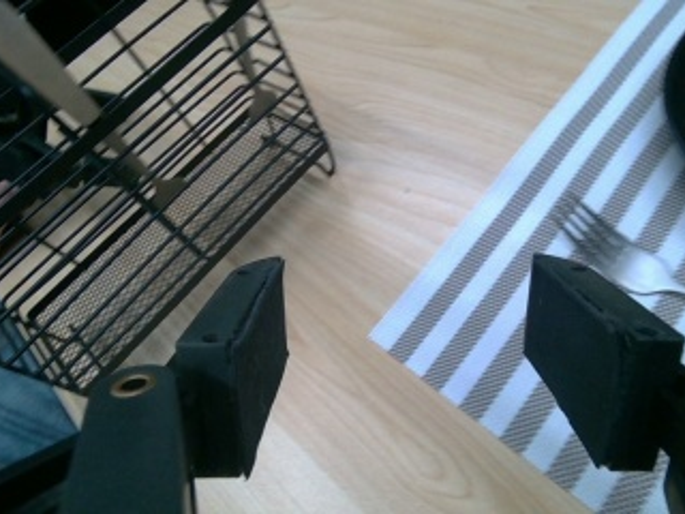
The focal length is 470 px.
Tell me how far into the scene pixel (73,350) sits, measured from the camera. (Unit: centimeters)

Approximately 30.2 cm

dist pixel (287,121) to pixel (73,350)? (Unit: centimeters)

Approximately 20.0 cm

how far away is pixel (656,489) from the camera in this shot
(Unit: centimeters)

Approximately 17.5 cm

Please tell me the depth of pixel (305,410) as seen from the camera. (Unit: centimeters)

Approximately 23.9 cm

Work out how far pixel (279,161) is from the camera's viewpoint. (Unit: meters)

Approximately 0.328 m

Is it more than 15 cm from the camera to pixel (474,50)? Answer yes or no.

Yes

